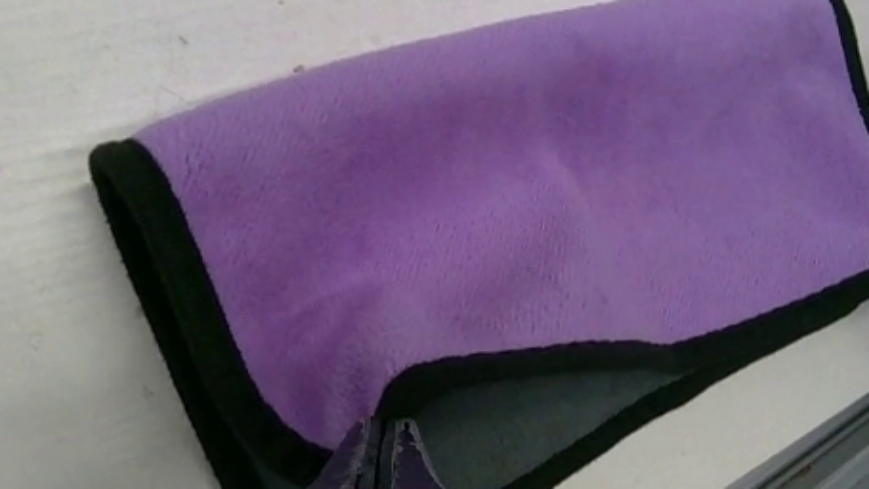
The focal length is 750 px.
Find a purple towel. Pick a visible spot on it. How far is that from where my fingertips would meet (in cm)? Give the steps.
Where the fingertips would meet: pixel (387, 431), depth ≈ 14.8 cm
Purple towel: pixel (541, 224), depth ≈ 23.6 cm
Forward = object depth − fingertip depth = 23.6 − 14.8 = 8.8 cm
Right of the fingertips ≈ 4.4 cm
Down from the fingertips ≈ -5.1 cm
Straight-line distance = √(forward² + right² + down²) = √(8.8² + 4.4² + (-5.1)²) = 11.1 cm
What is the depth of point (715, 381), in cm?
28.6
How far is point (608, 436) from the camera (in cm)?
26.0
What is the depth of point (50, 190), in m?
0.186
